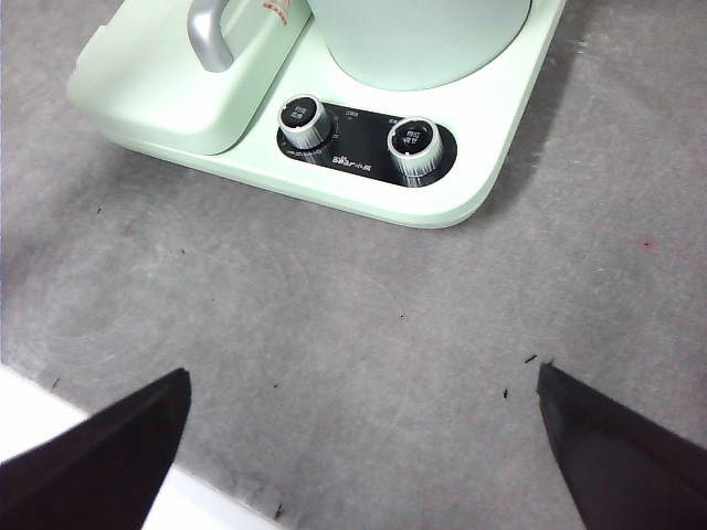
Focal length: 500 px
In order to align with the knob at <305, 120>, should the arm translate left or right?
Left.
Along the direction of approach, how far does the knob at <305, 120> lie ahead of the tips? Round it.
About 0.25 m.
